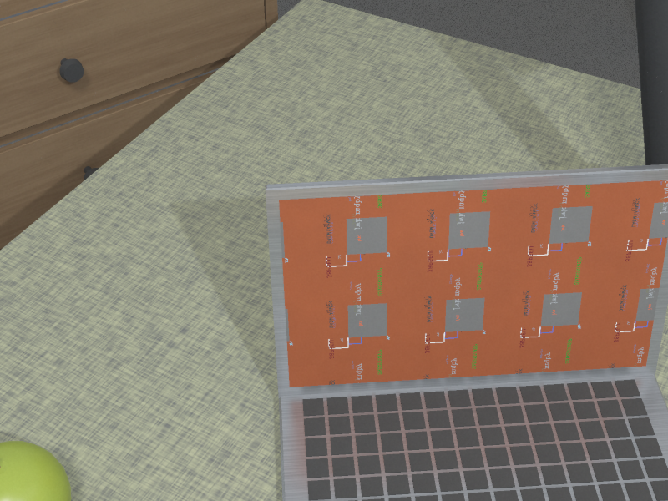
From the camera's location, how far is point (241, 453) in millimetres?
777

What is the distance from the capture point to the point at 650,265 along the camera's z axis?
0.76 m

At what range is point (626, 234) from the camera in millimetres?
747

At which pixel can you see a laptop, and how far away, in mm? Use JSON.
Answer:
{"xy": [472, 336], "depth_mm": 785}

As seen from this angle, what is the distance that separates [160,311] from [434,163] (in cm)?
32.7

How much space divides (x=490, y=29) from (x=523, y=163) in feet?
5.52

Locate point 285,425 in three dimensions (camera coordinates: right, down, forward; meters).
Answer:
(-0.037, 0.133, 0.782)

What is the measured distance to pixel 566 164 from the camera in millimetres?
1038

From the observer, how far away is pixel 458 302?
30.24 inches

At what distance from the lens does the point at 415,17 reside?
8.822 ft

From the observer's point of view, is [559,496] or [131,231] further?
[131,231]

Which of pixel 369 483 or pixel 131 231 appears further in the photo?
pixel 131 231

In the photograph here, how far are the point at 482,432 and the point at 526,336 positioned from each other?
0.08 meters

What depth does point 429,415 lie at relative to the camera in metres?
0.79

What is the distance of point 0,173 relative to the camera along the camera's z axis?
123.2 cm

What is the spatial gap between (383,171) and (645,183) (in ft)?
1.16

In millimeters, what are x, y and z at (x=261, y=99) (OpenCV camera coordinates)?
(-80, -166, 1129)

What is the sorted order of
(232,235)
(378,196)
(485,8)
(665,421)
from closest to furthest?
(378,196) < (665,421) < (232,235) < (485,8)
